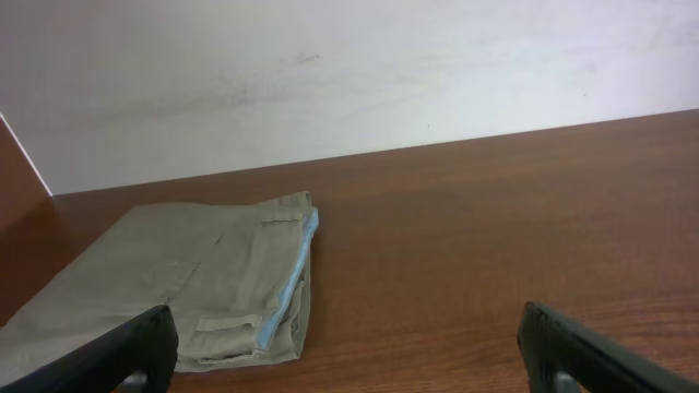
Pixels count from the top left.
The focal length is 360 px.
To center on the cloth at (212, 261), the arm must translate left.
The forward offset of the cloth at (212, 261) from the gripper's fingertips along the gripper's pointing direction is 24 centimeters.
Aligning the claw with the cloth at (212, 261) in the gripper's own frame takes 15 centimeters left and 15 centimeters down.
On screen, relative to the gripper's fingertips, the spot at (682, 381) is lower.
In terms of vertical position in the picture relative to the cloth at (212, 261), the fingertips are further down.
